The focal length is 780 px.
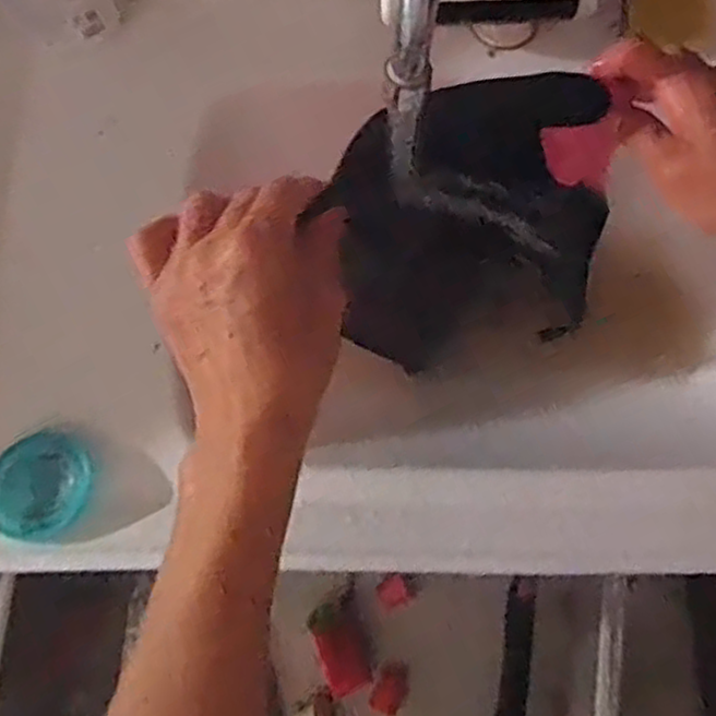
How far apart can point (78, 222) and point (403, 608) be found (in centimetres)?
85.8

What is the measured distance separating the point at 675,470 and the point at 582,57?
0.306 m

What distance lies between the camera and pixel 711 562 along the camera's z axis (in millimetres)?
495

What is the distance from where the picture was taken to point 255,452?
334 mm

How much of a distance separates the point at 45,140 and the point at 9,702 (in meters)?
0.410

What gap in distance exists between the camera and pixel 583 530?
506mm

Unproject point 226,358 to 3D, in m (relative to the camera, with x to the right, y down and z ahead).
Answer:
(-0.054, -0.004, 0.337)

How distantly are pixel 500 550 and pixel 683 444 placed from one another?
0.163 m

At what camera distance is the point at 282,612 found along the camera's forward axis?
49.30 inches

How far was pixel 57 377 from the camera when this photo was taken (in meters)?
0.613

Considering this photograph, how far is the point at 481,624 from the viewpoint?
4.119ft

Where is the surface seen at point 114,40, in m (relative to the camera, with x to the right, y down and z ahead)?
(-0.185, -0.244, 0.566)

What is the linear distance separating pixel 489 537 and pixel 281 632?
2.711 feet

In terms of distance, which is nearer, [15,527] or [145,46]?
[15,527]

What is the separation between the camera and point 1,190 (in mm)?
569

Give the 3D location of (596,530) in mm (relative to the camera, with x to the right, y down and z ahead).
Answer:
(151, 101, 508)

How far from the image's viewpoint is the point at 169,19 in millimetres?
575

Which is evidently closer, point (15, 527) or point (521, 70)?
point (15, 527)

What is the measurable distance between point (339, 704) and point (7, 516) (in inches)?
33.98

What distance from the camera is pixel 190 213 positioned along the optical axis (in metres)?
0.364
